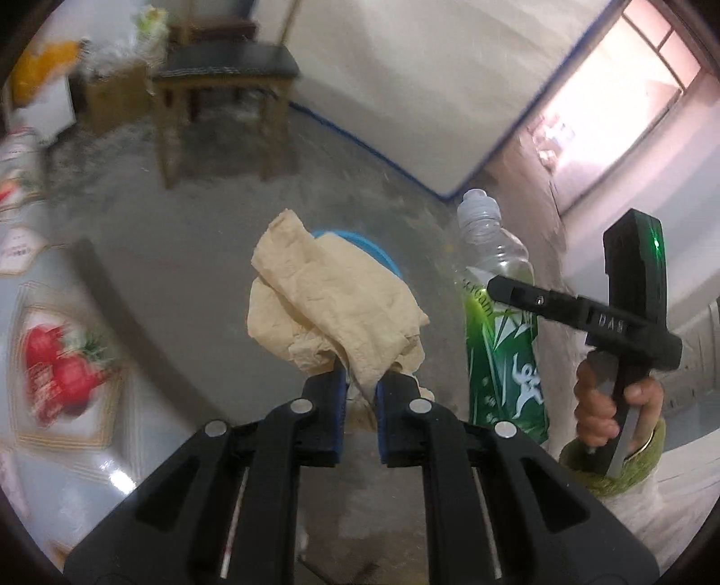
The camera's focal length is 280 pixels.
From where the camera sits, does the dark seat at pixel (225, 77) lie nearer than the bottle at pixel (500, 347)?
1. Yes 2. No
2
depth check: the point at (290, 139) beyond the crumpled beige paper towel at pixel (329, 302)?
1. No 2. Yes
2
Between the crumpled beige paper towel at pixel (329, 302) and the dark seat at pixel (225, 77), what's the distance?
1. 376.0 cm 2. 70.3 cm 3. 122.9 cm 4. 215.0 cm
2
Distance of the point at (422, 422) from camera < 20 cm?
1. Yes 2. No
1
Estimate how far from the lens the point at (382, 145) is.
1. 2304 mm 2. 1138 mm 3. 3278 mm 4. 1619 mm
2
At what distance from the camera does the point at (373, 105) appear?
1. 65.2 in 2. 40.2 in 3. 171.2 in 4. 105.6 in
2
